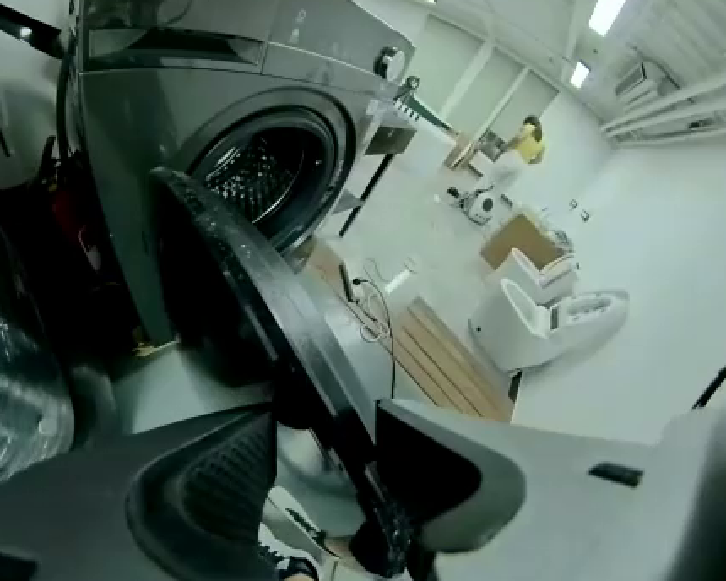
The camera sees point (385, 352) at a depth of 1037 millimetres.
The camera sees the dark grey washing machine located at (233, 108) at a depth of 255 millimetres.
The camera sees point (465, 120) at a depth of 4734 millimetres.
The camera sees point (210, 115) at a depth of 238 millimetres.
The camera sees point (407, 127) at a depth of 1089 millimetres.
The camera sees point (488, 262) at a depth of 2770 millimetres.
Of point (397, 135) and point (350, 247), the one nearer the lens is point (397, 135).
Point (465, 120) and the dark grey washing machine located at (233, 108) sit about 6094 millimetres from each other.
